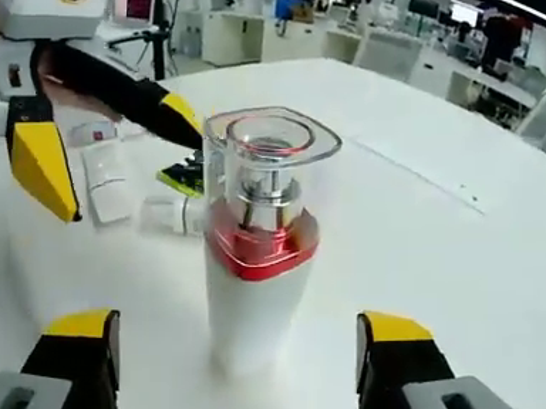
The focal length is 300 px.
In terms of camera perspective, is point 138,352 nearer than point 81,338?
No

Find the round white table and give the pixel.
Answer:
[501,262]

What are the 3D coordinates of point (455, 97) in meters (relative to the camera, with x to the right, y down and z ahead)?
(1.605, -0.860, 2.119)

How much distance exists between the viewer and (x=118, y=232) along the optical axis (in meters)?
0.268

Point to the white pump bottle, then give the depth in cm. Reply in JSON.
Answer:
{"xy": [258, 247], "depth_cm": 10.1}

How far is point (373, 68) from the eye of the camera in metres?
1.643

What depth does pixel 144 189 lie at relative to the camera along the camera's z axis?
326 mm

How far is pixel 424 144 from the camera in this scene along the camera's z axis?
51.9cm

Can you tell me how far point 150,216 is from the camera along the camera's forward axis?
11.49 inches

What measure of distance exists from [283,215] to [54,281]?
0.231m

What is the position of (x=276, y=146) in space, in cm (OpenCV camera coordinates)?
(0.1, -1.7, 8.8)

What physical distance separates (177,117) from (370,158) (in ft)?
1.104

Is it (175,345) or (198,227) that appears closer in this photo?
(175,345)

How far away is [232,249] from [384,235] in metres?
0.248

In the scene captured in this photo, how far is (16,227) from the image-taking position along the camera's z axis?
240 mm

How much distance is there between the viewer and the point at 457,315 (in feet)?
0.754

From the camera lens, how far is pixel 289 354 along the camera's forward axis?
0.198 metres

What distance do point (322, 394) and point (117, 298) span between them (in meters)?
0.172
